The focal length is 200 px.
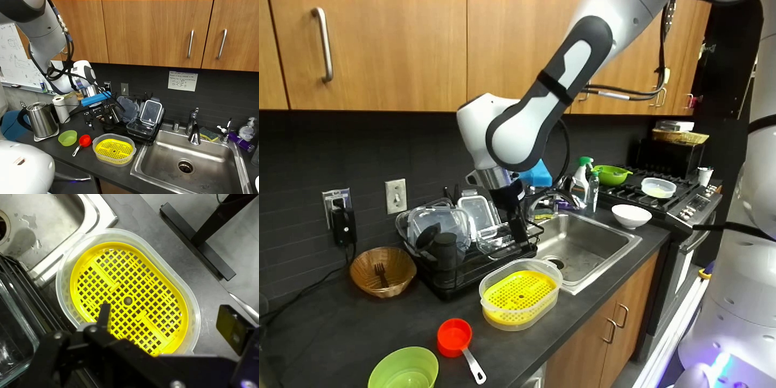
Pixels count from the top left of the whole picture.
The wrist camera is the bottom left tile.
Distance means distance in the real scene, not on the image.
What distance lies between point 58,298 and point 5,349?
13.7 cm

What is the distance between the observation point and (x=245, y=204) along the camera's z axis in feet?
2.087

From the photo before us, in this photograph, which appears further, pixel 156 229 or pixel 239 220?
pixel 239 220

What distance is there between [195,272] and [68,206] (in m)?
0.377

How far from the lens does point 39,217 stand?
53.3cm

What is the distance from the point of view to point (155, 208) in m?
1.275

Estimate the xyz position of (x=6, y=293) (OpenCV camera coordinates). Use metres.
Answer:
(-0.188, 0.004, 0.303)

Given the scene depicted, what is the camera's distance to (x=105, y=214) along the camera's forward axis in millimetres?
387

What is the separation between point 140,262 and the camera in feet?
1.204

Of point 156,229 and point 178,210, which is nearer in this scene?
point 156,229

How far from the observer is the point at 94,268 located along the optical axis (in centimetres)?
36.9

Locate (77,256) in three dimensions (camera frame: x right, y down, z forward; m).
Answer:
(-0.090, -0.060, 0.341)

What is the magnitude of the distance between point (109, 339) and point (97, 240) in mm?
261

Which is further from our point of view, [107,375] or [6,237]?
[6,237]

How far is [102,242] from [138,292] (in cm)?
10.8

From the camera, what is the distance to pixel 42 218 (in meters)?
0.532

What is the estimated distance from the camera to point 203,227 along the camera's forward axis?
968 millimetres
